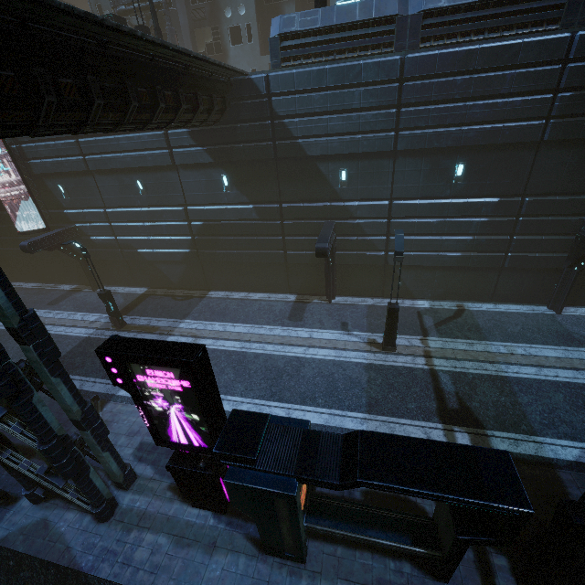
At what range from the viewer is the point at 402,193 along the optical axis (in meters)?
15.0

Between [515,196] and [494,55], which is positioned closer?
[494,55]

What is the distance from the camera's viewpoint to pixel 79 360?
15305 mm

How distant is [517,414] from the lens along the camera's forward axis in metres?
10.7

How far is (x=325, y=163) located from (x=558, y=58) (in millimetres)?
9644

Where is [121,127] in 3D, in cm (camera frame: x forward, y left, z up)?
(891, 522, 502)

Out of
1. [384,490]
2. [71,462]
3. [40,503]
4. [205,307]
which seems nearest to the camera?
[384,490]

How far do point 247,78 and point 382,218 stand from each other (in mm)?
9505

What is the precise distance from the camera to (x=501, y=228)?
48.1 ft

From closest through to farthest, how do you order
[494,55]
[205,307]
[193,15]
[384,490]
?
1. [384,490]
2. [494,55]
3. [205,307]
4. [193,15]

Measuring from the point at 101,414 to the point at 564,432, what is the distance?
56.9ft

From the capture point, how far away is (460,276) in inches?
651

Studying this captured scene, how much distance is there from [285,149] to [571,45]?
11.8 meters

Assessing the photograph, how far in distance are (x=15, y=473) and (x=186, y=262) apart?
542 inches

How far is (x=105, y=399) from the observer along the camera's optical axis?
12.8 m

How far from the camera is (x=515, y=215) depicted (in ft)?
46.9

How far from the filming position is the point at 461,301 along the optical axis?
1725 cm

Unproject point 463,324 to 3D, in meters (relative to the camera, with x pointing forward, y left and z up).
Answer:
(15.41, -9.03, -1.66)

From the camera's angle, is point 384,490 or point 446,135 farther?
point 446,135

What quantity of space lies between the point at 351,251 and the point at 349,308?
11.0 feet

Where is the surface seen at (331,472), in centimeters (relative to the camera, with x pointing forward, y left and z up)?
(606, -81, -372)

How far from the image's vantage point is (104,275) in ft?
73.8

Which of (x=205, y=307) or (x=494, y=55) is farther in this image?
(x=205, y=307)
